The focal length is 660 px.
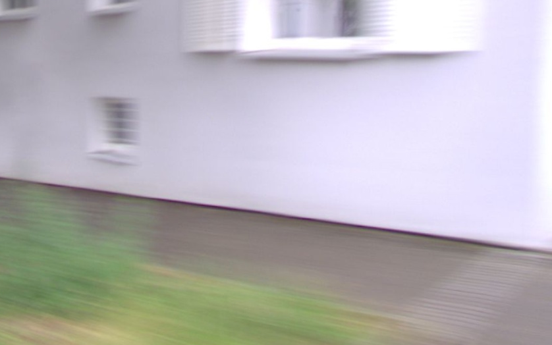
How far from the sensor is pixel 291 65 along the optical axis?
6.43m

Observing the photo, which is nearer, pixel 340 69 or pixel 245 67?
pixel 340 69

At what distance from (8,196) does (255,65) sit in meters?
4.38

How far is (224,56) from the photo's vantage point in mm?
6915

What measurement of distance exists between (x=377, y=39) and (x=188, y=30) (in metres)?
2.18

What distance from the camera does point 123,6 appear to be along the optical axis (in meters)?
8.02

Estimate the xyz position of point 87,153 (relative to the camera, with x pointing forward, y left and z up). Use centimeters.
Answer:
(852, 248, 22)

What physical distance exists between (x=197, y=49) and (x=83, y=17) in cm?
215

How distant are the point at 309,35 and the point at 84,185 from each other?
386 centimetres

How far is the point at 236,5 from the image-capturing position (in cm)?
664

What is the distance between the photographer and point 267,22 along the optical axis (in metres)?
6.78

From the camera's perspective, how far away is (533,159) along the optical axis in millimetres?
5303

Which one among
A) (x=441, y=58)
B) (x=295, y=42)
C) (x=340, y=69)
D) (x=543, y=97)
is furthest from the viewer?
(x=295, y=42)

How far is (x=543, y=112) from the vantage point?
5.22 metres

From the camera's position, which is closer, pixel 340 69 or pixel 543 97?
pixel 543 97

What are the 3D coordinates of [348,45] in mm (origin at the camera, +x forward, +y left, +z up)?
(6267, -662, 1151)

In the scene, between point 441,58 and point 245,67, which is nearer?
point 441,58

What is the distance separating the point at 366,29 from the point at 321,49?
455mm

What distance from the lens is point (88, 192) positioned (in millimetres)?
8557

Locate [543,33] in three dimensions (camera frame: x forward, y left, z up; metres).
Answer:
(5.15, -1.89, 0.99)

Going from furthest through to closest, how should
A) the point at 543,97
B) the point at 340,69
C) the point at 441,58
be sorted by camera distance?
the point at 340,69
the point at 441,58
the point at 543,97

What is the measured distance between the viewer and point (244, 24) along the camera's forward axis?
6.67 metres

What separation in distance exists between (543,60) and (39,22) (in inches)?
259
